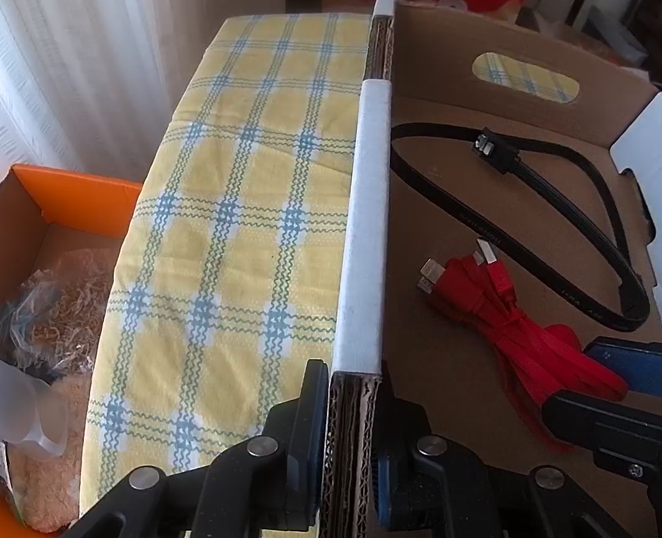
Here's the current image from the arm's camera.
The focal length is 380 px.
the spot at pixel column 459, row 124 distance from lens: 8 in
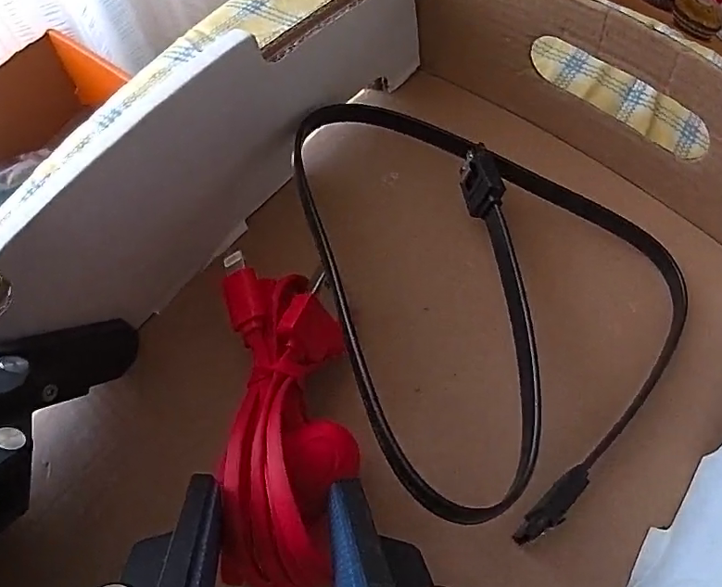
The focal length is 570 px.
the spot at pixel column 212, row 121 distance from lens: 6 in
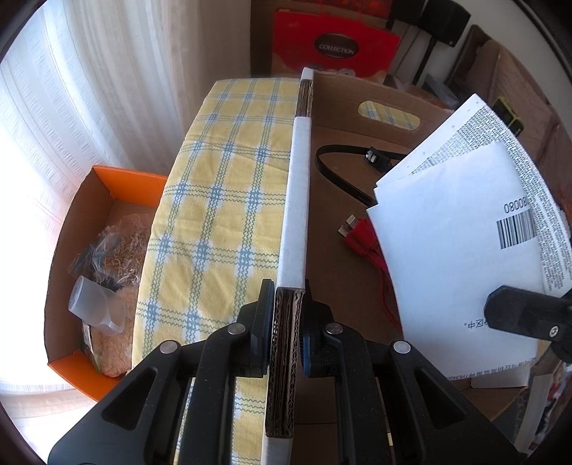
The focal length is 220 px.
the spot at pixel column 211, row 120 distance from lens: 8 in
